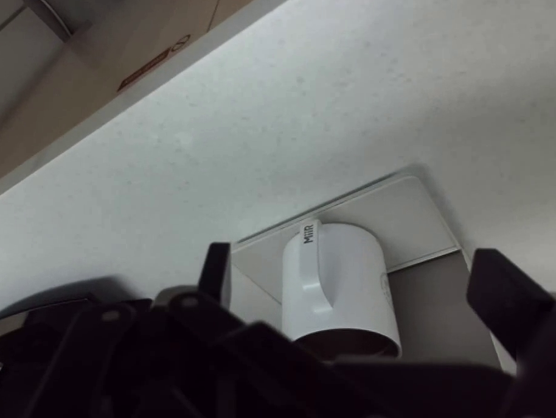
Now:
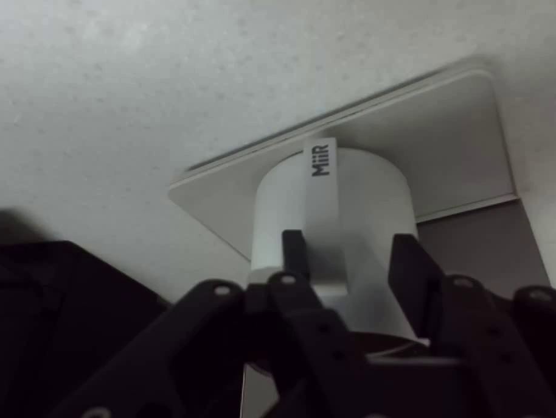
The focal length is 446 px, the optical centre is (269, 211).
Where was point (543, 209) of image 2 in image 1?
hidden
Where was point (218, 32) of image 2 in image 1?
[257, 161]
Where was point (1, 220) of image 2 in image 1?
[103, 285]
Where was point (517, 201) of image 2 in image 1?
[460, 251]
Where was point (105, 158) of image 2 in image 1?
[183, 237]
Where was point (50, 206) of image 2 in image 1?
[140, 272]
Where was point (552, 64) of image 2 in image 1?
[459, 167]
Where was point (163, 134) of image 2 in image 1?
[222, 220]
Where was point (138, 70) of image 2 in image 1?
[209, 183]
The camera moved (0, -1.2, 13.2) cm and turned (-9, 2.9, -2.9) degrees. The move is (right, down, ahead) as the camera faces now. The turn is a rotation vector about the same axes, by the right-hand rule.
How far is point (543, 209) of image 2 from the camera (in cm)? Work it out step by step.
Match in image 1: hidden, so can't triangulate
Depth by eye: about 29.2 cm
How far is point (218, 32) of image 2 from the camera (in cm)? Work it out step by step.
Match in image 1: (257, 161)
Lens distortion: small
With the camera's turn undone = (257, 161) rotated by (9, -2.9, 2.9) degrees = (238, 87)
Shift in y = 87 - 32 = 55 px
Pixels from centre = 87 - 211 = -124 px
Depth = (focal length * move down - pixels from centre * move ahead) / shift = (446 * (-1.2) - (-124) * 13.2) / 55 = (-535.2 - (-1636.8)) / 55 = 1101.6 / 55 = 20.0 cm
